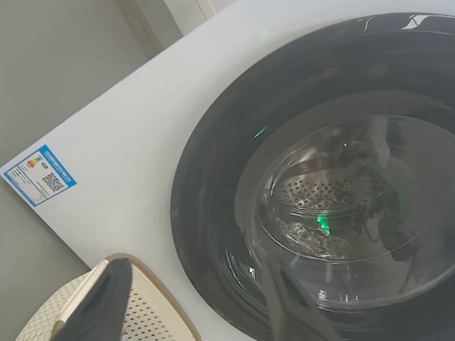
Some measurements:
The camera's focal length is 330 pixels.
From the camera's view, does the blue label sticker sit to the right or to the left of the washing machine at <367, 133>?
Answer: left
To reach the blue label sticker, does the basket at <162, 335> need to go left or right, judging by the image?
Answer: left
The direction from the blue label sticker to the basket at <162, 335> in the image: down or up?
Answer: down
